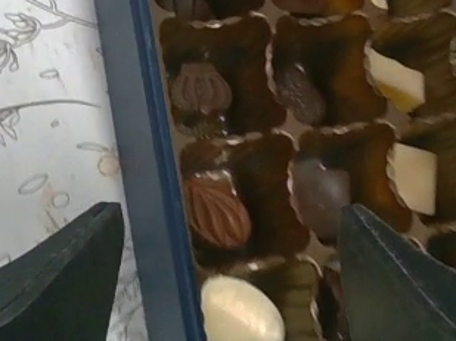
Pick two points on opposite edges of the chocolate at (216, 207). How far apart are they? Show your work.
Physical size: about 2.8 cm
Endpoints: (211, 176), (223, 249)
Apparent size = sqrt((223 - 211)^2 + (249 - 176)^2) = 74 px
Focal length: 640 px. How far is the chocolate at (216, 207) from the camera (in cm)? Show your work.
Depth = focal length * physical size / apparent size = 640 * 2.8 / 74 = 24.2 cm
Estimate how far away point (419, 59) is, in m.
0.278
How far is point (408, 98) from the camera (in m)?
0.271
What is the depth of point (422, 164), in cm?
26.7
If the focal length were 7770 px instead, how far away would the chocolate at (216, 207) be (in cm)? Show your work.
Depth = focal length * physical size / apparent size = 7770 * 2.8 / 74 = 294.0 cm
